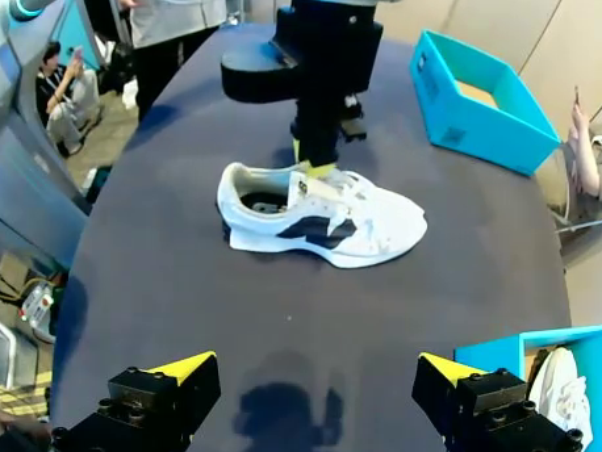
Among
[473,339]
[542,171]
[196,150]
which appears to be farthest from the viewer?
[542,171]

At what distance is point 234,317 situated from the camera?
1.136 feet

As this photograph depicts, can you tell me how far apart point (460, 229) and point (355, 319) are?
252mm

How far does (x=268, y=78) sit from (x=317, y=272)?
0.273 meters

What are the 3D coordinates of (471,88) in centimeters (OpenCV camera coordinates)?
(52.0, -45.3, 67.5)

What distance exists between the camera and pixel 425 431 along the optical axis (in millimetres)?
272

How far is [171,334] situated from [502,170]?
2.392 ft

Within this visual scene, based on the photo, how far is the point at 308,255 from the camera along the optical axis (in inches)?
15.46

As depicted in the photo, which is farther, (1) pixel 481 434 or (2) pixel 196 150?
(2) pixel 196 150

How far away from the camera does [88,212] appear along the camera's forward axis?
703 mm

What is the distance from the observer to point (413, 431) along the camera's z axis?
273mm

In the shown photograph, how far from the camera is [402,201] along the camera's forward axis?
376 mm

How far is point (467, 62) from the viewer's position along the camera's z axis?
620 millimetres

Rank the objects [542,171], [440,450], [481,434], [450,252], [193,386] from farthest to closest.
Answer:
[542,171], [450,252], [440,450], [193,386], [481,434]

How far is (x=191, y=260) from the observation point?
0.382m

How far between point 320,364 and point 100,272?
14.75 inches

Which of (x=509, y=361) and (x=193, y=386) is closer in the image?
(x=193, y=386)

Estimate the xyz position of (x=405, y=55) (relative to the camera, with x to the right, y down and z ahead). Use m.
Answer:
(0.326, -0.570, 0.739)

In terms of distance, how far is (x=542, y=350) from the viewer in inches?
12.14

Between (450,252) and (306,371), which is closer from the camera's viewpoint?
(306,371)

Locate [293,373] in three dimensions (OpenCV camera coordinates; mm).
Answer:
(-11, 185, 314)

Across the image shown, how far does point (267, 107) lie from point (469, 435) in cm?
60.3

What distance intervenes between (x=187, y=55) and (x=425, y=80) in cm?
98.5
